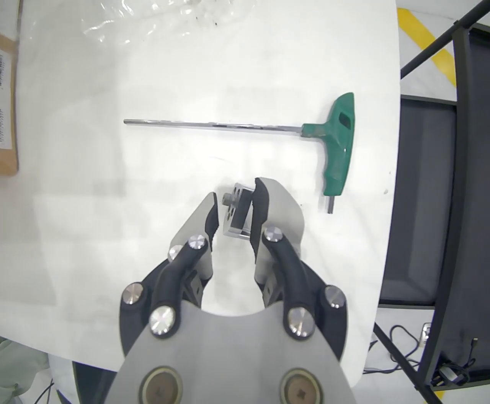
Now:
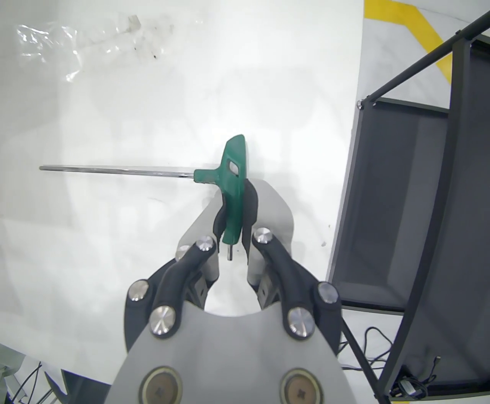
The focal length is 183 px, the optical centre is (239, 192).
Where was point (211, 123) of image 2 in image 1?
[271, 80]
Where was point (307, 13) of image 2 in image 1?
out of view
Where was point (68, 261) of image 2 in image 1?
[118, 232]
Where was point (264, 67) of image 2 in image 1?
[317, 29]
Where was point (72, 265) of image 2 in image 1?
[122, 237]
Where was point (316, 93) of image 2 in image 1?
[364, 50]
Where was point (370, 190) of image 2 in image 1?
hidden
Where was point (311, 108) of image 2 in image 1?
[362, 63]
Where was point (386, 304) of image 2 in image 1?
[409, 299]
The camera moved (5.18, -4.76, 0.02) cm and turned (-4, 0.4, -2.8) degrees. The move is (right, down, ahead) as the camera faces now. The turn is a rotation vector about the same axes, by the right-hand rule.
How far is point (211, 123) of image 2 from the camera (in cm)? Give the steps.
In image 1: (271, 80)
Lens distortion: small
Without the rotation = (271, 80) rotated by (4, -0.4, 2.8) degrees = (277, 64)
Disparity in x = 277 - 211 = 66 px
Pixels from centre = 277 - 239 = 38 px
Depth = (focal length × move right - pixels from centre × move ahead) / disparity = (183 × 5.18 - 38 × 0.02) / 66 = (947.94 - 0.76) / 66 = 947.18 / 66 = 14.4 cm
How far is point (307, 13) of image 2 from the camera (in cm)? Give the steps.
In image 1: out of view, so can't triangulate
Depth by eye ≈ 12.3 cm
